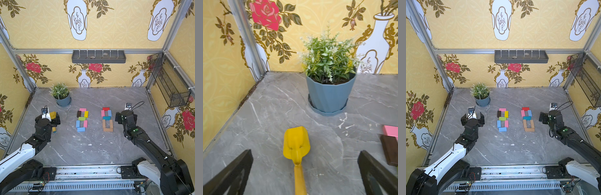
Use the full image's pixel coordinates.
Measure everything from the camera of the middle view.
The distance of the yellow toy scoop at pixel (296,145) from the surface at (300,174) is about 5.6cm.
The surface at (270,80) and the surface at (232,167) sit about 46.4cm from each other.
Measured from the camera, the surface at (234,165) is 7.7cm away.
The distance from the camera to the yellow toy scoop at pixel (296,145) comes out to 26.0cm.
